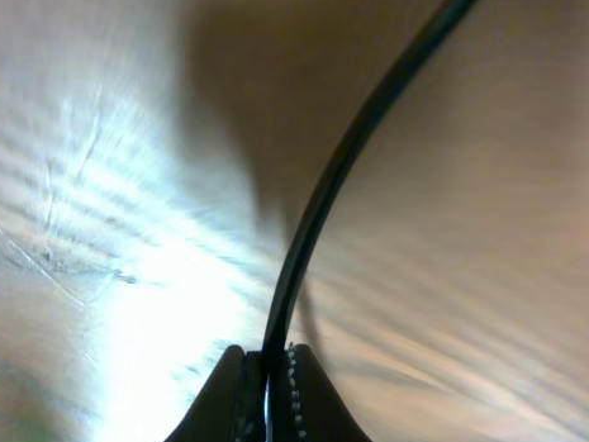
sensor-to-point at (537,327) distance (cm): 14.8
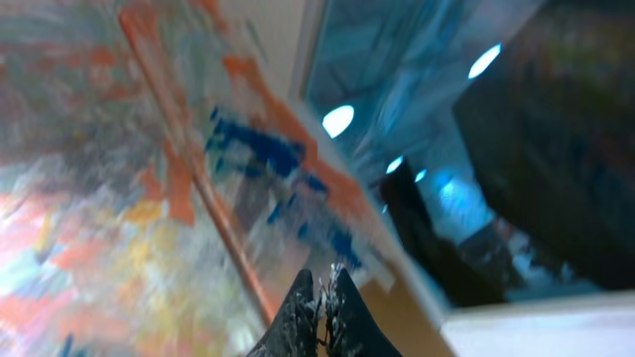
sensor-to-point at (375,103) distance (cm): 130.5
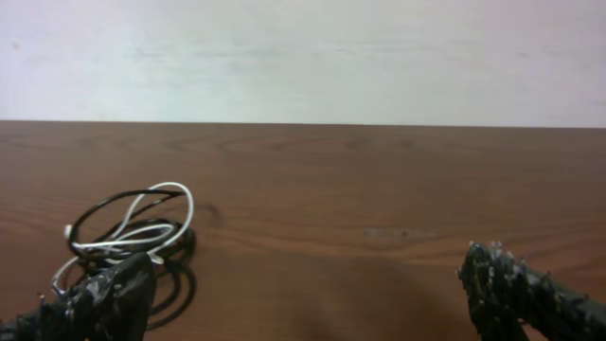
sensor-to-point at (33,278) distance (cm): 31.4
